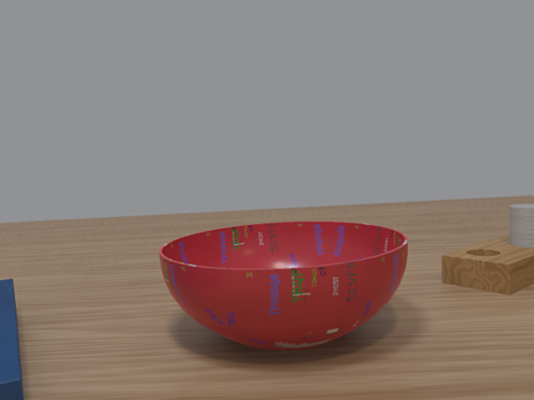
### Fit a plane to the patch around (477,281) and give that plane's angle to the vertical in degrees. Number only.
0

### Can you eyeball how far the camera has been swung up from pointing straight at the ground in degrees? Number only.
84

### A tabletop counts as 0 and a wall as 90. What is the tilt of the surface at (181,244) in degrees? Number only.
88

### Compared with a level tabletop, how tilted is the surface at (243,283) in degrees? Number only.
87

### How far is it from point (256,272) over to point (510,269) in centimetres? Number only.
21.8

